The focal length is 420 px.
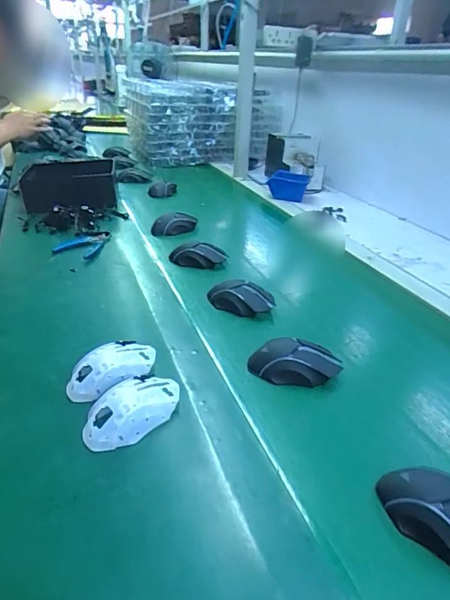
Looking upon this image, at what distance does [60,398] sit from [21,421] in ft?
0.156

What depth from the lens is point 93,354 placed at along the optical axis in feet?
1.734

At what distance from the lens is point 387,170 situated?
1457 mm

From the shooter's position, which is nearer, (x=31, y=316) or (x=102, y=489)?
(x=102, y=489)

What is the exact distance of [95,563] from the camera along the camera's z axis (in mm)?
344

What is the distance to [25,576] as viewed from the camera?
0.331m

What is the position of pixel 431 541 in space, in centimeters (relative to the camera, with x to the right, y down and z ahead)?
(18.0, 21.1, 36.9)

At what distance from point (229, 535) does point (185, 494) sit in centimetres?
5.6

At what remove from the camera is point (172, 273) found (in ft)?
2.682

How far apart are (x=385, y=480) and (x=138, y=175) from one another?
1.169 metres

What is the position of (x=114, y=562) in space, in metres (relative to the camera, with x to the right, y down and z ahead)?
(-0.090, 0.214, 0.345)

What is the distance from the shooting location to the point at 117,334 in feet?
2.041

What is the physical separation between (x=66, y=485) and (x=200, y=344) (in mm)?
252

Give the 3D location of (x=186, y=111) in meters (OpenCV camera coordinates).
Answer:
(-0.138, -0.674, 1.513)

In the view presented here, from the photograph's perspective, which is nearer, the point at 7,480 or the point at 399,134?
the point at 7,480

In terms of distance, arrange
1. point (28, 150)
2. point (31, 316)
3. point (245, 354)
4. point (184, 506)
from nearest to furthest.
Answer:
point (184, 506) → point (245, 354) → point (31, 316) → point (28, 150)

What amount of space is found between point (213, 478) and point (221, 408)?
0.321 feet

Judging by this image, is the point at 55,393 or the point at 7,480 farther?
the point at 55,393

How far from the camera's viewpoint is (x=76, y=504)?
0.390 meters

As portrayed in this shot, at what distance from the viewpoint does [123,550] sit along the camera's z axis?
0.353 metres

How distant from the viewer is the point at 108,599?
1.058 feet

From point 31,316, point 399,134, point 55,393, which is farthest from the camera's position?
point 399,134

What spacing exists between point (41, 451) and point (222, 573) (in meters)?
0.223
